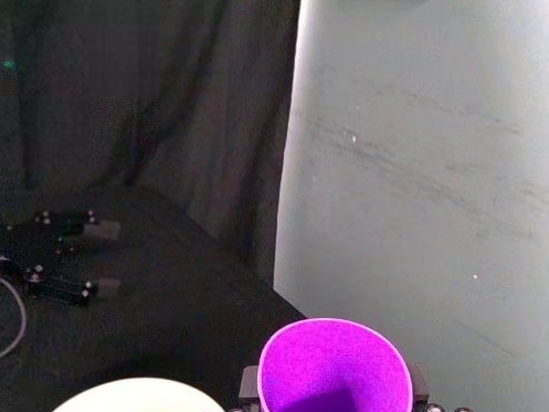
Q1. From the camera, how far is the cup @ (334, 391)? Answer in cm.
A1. approximately 16.1cm

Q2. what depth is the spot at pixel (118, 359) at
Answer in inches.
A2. approximately 18.0in

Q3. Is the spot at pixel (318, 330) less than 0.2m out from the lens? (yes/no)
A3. yes

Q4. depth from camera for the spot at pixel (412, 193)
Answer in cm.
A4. approximately 76.4cm

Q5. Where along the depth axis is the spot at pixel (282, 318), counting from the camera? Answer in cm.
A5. approximately 56.1cm

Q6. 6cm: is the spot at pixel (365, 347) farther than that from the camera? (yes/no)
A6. yes

